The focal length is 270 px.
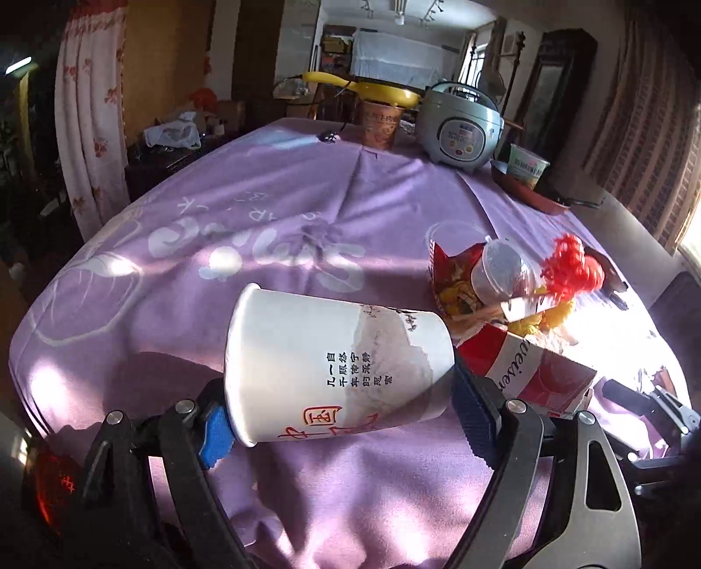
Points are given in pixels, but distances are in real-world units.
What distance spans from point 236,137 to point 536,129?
91.93 inches

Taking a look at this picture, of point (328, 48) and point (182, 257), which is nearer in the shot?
point (182, 257)

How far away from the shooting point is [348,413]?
0.280ft

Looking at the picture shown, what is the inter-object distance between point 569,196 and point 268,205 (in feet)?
5.671

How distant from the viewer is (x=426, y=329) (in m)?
0.106

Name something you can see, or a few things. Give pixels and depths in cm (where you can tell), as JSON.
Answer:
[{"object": "red mesh bin", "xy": [48, 489]}, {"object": "white paper cup", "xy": [332, 364], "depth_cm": 8.6}]

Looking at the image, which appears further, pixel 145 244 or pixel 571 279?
pixel 145 244

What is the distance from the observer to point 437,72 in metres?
3.621

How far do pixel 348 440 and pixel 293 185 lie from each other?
33.6 cm

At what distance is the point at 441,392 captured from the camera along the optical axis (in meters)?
0.098

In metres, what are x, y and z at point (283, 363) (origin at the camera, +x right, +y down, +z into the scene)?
(-0.022, 0.027, 0.081)

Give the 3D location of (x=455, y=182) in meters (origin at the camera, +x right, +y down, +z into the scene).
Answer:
(0.216, -0.202, 0.503)

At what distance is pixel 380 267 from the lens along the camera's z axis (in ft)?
0.848

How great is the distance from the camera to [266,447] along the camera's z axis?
0.111 m

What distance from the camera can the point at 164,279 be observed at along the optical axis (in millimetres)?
194

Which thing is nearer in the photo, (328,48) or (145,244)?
(145,244)

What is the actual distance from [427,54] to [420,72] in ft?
1.339

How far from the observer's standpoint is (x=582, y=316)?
0.834 ft
